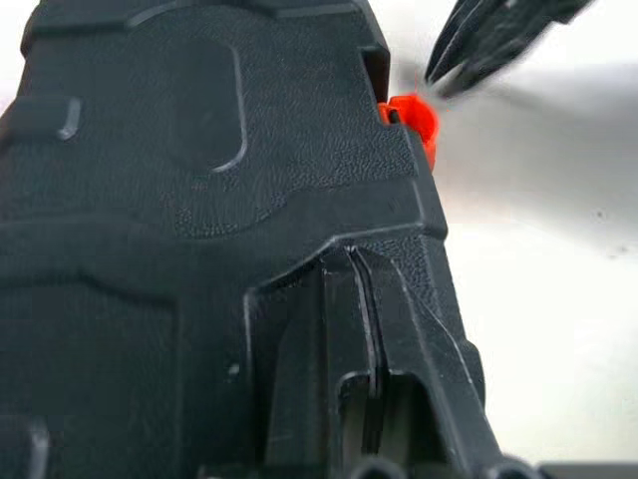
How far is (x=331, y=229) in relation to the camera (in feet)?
0.33

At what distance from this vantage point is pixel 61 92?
0.12 metres

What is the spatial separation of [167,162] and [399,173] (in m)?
0.07

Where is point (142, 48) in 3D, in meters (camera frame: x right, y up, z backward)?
(-0.059, 0.065, -0.130)

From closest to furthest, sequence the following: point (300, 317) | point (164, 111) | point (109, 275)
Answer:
point (300, 317)
point (109, 275)
point (164, 111)

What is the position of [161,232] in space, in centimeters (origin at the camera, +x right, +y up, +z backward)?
(-4.0, 0.2, -10.0)

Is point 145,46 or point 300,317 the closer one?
point 300,317

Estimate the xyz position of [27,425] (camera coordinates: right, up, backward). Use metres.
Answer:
(-0.054, -0.034, -0.072)

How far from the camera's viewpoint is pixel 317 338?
64 millimetres

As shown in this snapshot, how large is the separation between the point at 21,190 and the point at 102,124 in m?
0.03

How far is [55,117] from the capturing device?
11.6cm

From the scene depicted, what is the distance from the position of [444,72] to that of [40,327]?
7.10 inches

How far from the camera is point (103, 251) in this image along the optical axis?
0.10 metres

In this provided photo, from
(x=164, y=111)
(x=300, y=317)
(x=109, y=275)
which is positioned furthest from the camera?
(x=164, y=111)

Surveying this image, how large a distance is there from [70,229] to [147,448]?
0.189 feet

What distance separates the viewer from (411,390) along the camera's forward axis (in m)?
0.06

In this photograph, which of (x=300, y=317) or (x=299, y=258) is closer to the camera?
(x=300, y=317)

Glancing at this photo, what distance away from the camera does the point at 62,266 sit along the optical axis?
96 mm

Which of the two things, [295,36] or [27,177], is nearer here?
[27,177]

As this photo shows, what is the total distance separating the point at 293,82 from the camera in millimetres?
126

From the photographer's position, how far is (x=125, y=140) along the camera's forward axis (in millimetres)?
114

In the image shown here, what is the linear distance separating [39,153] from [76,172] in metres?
0.01

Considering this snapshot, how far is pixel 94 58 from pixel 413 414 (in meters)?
0.14
